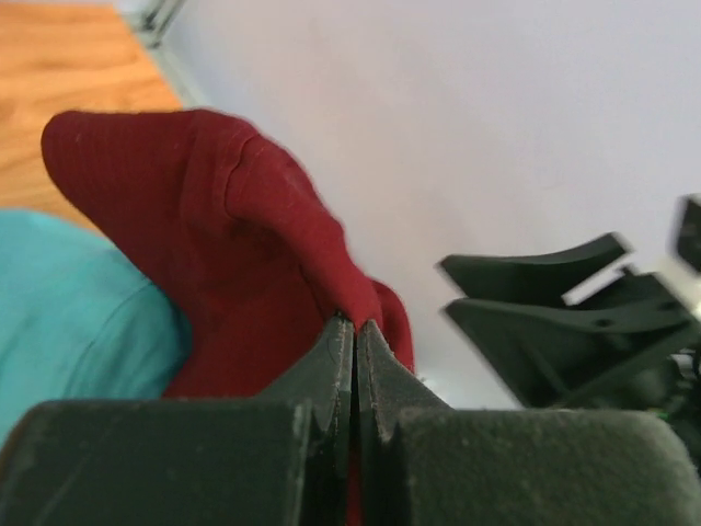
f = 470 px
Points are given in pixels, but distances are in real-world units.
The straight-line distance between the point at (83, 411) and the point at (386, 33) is 0.67 m.
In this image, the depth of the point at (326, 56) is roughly 0.67 m.
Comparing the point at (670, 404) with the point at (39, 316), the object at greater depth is the point at (670, 404).
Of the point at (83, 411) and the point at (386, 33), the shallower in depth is the point at (83, 411).
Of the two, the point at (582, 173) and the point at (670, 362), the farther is the point at (582, 173).
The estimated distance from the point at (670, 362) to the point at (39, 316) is 0.35 m.
